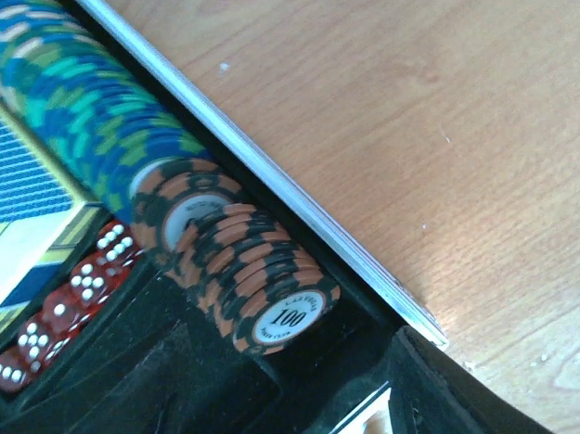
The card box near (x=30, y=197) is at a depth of 134mm.
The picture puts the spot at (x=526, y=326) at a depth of 131mm.
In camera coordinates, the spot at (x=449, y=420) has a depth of 63mm.
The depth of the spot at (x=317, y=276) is 113mm.
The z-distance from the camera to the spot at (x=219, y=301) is 108mm.
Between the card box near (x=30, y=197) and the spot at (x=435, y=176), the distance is 152mm.
